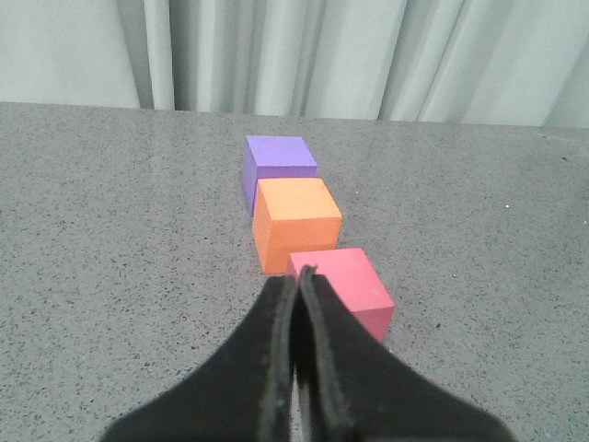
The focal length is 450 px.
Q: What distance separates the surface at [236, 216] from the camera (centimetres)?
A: 44.9 cm.
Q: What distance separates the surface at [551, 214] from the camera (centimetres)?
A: 54.4 cm.
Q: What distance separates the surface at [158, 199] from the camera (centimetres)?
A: 45.3 cm.
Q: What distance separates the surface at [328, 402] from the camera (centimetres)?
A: 6.8 cm.
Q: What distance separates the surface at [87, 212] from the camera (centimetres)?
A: 42.0 cm.
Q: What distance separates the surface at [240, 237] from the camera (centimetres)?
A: 42.3 cm.
